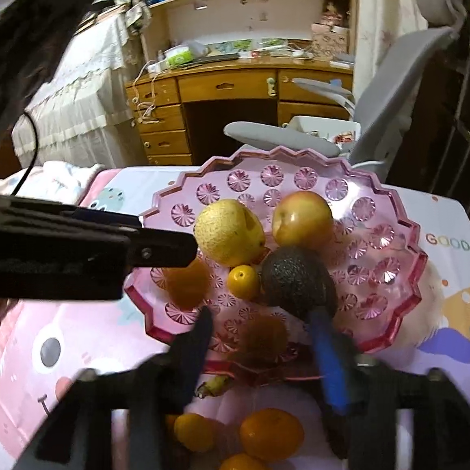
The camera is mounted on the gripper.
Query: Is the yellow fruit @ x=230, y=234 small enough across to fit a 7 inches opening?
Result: Yes.
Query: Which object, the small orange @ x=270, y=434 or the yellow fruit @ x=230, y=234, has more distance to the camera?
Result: The yellow fruit.
